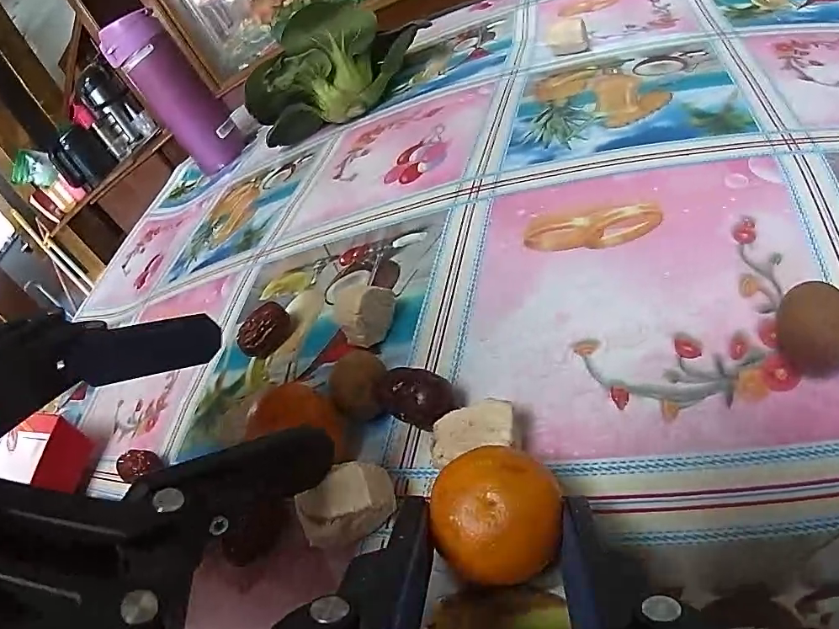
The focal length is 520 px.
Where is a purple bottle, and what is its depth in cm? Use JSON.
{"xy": [133, 45], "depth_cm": 34.7}
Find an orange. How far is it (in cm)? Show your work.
Position in the image: (493, 500)
Opposite edges: (495, 445), (495, 585)
Apparent span = 585 - 445 = 140 px
True span ≈ 3.2 cm
Depth = focal length × true span / apparent span = 520 × 3.2 / 140 = 11.9 cm
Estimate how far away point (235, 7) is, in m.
1.036
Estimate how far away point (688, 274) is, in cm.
16.2
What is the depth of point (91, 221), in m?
1.591
